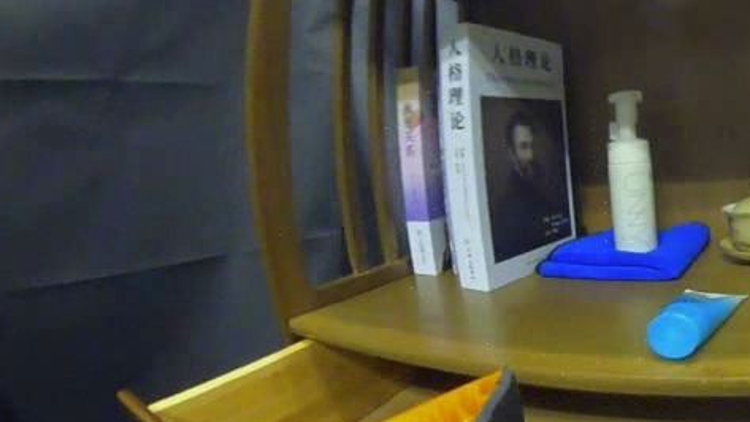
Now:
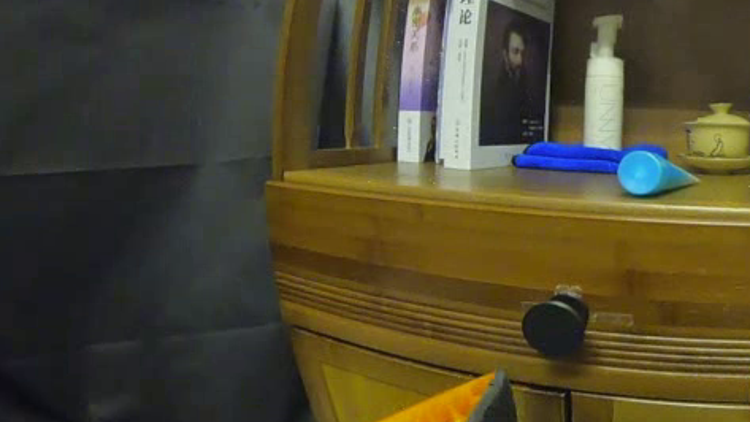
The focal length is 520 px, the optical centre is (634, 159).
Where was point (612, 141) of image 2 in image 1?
[646, 236]
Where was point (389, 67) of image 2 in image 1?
[386, 174]
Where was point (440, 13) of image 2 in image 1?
[433, 109]
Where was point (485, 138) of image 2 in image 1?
[502, 254]
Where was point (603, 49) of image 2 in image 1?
[624, 131]
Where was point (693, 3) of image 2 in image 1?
[724, 55]
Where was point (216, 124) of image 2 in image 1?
[237, 213]
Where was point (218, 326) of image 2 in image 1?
hidden
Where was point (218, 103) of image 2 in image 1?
[235, 192]
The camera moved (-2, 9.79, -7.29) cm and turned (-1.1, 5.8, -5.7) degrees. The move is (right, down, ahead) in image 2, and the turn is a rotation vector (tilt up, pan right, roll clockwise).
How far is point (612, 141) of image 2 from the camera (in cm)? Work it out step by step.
Match in image 1: (646, 236)
Lens distortion: too large to triangulate
Depth by eye ≈ 59.0 cm
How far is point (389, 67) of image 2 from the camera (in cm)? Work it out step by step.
Match in image 1: (386, 174)
Lens distortion: too large to triangulate
Depth by eye ≈ 52.6 cm
